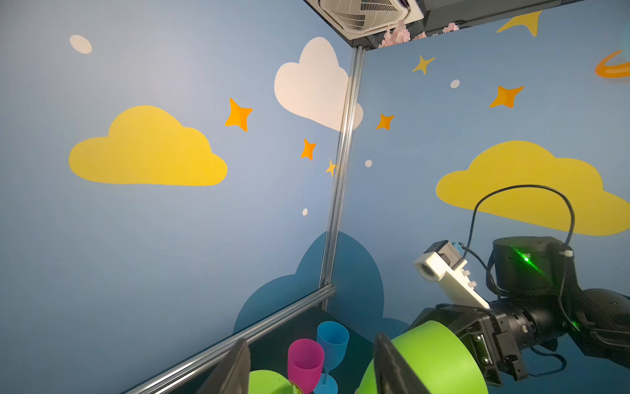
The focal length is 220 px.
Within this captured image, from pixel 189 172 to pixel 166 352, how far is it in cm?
39.1

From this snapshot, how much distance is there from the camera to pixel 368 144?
30.47 inches

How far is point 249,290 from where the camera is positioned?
662mm

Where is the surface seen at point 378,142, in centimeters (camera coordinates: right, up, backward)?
(23.2, 24.1, -75.0)

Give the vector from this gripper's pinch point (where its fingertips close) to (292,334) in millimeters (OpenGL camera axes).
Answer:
(-61, -327, -687)

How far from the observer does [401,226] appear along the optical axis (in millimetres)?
733

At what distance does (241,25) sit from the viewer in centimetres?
45.9

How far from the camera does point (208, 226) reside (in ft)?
1.694

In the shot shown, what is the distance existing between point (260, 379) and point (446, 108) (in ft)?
2.394

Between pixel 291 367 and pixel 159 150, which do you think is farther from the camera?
pixel 291 367

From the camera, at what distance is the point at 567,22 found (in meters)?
0.472

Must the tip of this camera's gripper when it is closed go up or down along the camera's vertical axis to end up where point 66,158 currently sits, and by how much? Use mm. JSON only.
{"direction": "up", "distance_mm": 136}

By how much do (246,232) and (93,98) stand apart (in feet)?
1.217

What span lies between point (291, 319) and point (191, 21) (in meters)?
0.833

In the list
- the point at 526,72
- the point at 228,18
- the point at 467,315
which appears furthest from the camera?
the point at 526,72

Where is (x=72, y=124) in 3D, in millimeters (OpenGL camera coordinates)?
(-343, 130, -321)

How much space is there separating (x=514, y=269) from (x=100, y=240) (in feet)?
2.023

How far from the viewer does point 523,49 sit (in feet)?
1.689

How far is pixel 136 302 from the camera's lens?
0.442 meters

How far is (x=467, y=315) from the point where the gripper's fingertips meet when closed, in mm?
239

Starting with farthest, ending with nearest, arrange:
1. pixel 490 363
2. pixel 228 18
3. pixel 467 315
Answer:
pixel 228 18 > pixel 467 315 > pixel 490 363

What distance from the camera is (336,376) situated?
652 millimetres

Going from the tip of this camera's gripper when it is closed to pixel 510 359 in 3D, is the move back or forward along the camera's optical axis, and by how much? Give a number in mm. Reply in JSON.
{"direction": "forward", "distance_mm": 130}

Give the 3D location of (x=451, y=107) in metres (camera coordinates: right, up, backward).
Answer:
(0.390, 0.288, -0.610)

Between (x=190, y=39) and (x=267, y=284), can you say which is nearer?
(x=190, y=39)

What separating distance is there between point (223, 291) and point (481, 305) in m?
0.554
